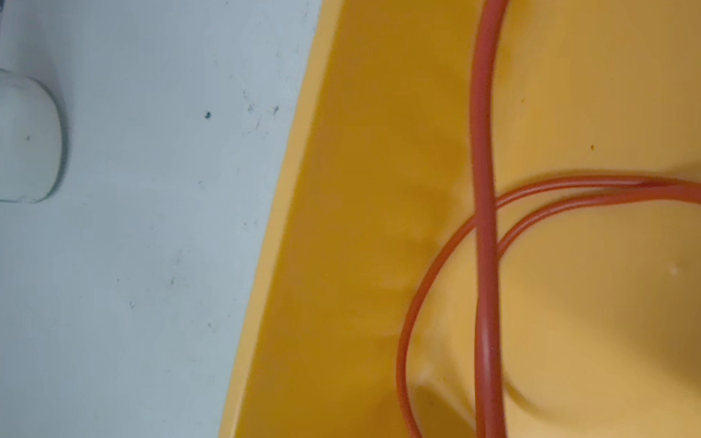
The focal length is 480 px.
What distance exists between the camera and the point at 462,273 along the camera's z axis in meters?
0.15

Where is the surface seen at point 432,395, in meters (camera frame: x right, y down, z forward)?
(0.027, 0.055, 0.153)

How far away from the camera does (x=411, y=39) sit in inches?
4.89

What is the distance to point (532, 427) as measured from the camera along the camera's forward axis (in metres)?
0.14

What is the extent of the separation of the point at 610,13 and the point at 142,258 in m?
0.25

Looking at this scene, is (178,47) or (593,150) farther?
(178,47)

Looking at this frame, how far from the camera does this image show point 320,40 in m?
0.11

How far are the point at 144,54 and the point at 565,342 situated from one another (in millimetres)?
252

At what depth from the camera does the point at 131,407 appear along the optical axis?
0.29 metres

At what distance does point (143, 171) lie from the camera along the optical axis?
0.29 meters

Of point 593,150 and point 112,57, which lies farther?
point 112,57

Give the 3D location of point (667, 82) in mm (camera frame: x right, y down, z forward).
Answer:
(87, -37, 117)

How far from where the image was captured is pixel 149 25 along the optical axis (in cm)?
28.8

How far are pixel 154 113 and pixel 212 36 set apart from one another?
54 millimetres

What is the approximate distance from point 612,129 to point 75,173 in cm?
30.3

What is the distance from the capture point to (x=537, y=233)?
13.8 cm

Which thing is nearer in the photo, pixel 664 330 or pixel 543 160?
pixel 664 330
